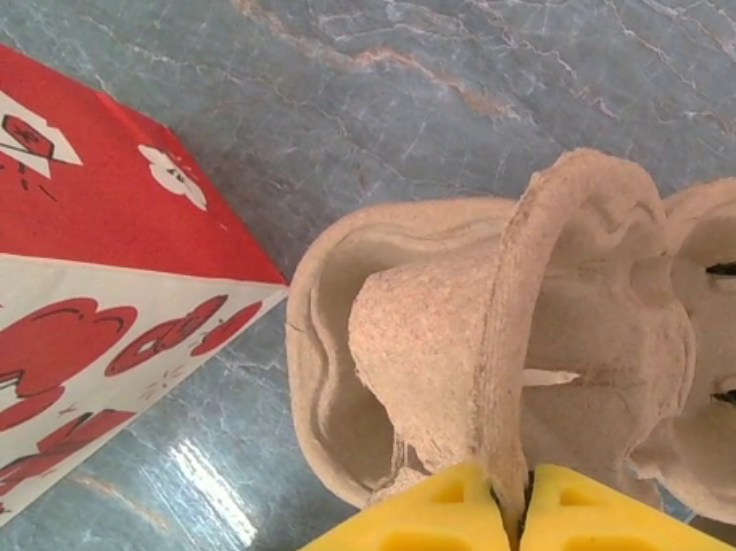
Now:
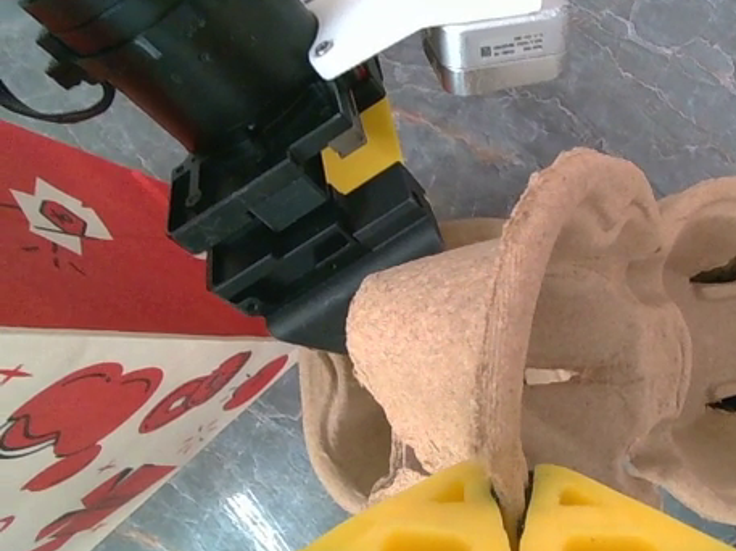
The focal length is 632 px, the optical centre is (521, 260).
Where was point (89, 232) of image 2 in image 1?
[57, 155]
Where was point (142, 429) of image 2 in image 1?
[108, 371]
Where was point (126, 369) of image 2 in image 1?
[101, 306]
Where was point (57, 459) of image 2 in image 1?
[17, 400]
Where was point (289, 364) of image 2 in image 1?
[262, 311]
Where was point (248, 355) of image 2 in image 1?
[224, 299]
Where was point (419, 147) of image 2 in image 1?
[409, 91]
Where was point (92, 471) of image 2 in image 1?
[52, 414]
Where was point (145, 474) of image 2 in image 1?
[104, 419]
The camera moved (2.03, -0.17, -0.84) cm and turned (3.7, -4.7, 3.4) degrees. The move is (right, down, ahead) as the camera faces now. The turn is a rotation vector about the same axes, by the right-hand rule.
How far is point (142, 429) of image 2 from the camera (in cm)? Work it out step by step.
Same point in image 1: (108, 371)
Lens distortion: small
Without the rotation = (108, 371) rotated by (-3.7, 4.7, -3.4) degrees = (181, 429)
Shift in x = 181 − 142 = 39 px
Pixels from centre = 181 − 521 = -340 px
Depth = (focal length × move right − pixels from centre × move ahead) / shift = (632 × 2.03 − (-340) × (-0.84)) / 39 = (1282.96 − 285.6) / 39 = 997.36 / 39 = 25.6 cm
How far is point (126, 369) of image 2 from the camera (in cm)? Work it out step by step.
Same point in image 1: (101, 306)
Lens distortion: small
Without the rotation = (101, 306) rotated by (-3.7, 4.7, -3.4) degrees = (174, 366)
Shift in x = 174 − 126 = 48 px
Pixels from centre = 174 − 521 = -347 px
Depth = (focal length × move right − pixels from centre × move ahead) / shift = (632 × 2.03 − (-347) × (-0.84)) / 48 = (1282.96 − 291.48) / 48 = 991.48 / 48 = 20.7 cm
